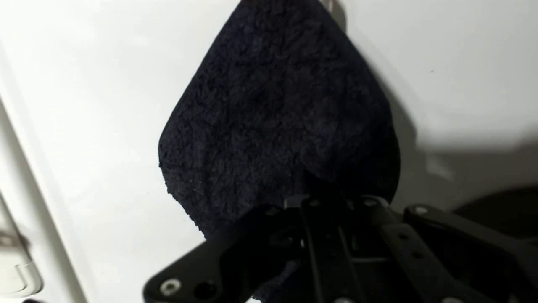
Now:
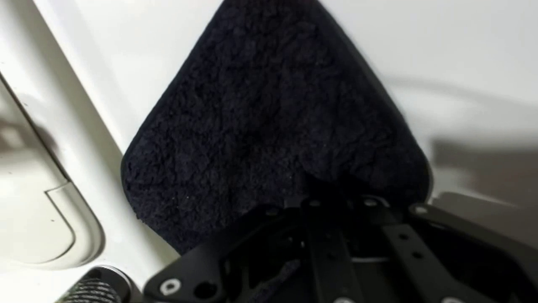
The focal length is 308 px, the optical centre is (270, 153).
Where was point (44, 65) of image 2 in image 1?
[38, 215]
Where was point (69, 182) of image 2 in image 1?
[31, 261]
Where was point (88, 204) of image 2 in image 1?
[39, 272]
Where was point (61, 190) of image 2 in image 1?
[26, 265]
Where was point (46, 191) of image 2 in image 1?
[16, 265]
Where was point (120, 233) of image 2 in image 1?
[54, 288]
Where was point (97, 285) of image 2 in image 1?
out of view
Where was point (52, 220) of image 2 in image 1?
[14, 278]
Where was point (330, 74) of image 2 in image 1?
moved
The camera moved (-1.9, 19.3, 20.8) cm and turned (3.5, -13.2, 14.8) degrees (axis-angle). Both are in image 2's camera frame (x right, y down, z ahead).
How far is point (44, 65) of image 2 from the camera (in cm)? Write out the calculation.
In image 1: (38, 215)
Lens distortion: small
Corrected for the turn = (38, 215) rotated by (-3.5, 13.2, -14.8) degrees = (153, 269)
Disparity in y = 269 - 65 = 204 px
Pixels from centre = 269 - 153 = 116 px
Depth = (focal length * move down - pixels from centre * move ahead) / disparity = (308 * 19.3 - 116 * 20.8) / 204 = (5944.4 - 2412.8) / 204 = 3531.6 / 204 = 17.3 cm
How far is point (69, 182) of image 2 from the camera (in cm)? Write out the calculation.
In image 1: (31, 261)
Lens distortion: small
Corrected for the turn = (31, 261) rotated by (-3.5, 13.2, -14.8) degrees = (156, 311)
Disparity in y = 311 - 182 = 129 px
Pixels from centre = 311 - 153 = 158 px
Depth = (focal length * move down - pixels from centre * move ahead) / disparity = (308 * 19.3 - 158 * 20.8) / 129 = (5944.4 - 3286.4) / 129 = 2658 / 129 = 20.6 cm
